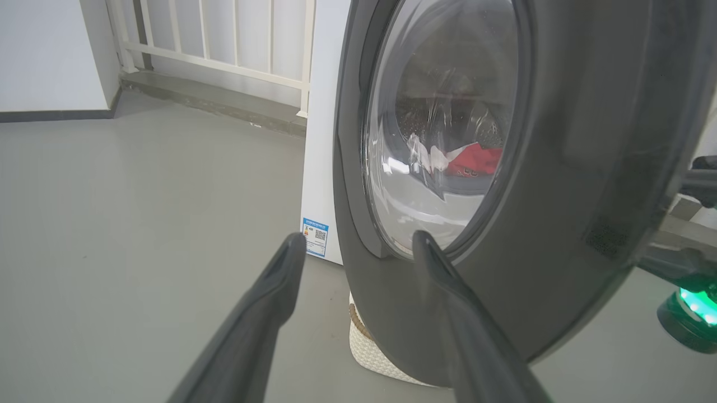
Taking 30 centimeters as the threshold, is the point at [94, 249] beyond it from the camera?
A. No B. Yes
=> B. Yes
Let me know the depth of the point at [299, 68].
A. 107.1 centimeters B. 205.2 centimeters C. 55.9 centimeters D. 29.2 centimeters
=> A. 107.1 centimeters
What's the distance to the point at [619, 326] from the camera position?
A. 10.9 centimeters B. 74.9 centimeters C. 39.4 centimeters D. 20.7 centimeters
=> B. 74.9 centimeters
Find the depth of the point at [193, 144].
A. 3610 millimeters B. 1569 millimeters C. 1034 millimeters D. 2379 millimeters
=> C. 1034 millimeters
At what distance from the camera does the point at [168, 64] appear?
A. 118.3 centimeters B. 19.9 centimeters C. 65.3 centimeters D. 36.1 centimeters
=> A. 118.3 centimeters
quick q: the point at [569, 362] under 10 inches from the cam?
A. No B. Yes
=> A. No
